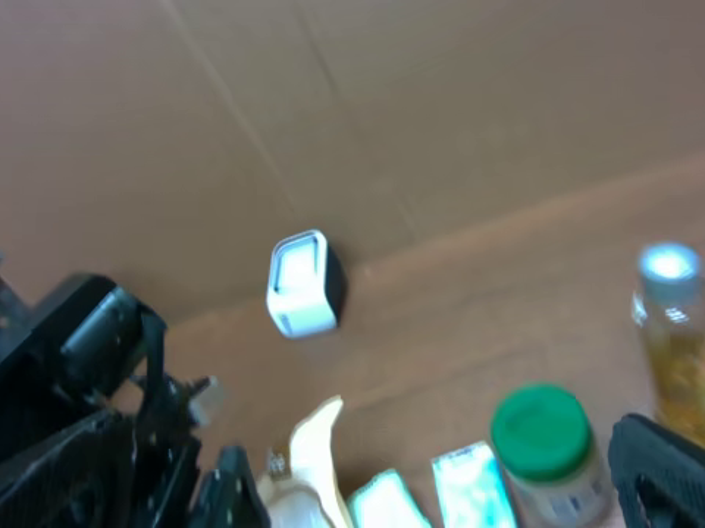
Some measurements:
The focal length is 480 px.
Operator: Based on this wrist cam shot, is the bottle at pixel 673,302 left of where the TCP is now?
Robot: No.
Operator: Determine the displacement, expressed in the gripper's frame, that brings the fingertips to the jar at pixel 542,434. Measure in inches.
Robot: Move the gripper 4 inches to the right, 6 inches down and 7 inches forward.
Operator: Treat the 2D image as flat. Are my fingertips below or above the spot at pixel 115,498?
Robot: In the 2D image, the fingertips are above the spot at pixel 115,498.
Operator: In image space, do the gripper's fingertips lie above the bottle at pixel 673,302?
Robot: No.
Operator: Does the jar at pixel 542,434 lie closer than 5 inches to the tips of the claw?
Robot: No.
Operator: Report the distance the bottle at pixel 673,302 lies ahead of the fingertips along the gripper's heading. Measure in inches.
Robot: Estimated 7 inches.
